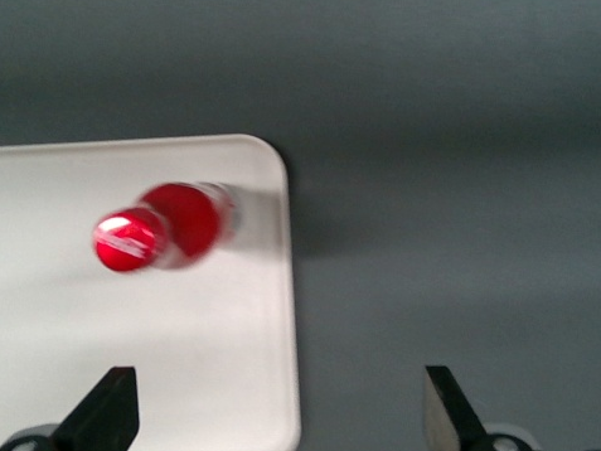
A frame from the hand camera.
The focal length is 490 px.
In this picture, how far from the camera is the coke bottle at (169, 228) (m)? 0.240 meters
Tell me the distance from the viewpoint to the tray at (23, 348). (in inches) 15.6 inches
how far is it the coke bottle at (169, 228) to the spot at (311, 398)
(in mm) 226 millimeters
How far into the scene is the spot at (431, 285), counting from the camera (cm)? 39.5 centimeters
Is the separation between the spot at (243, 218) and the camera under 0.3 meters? no
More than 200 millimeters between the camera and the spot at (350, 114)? yes
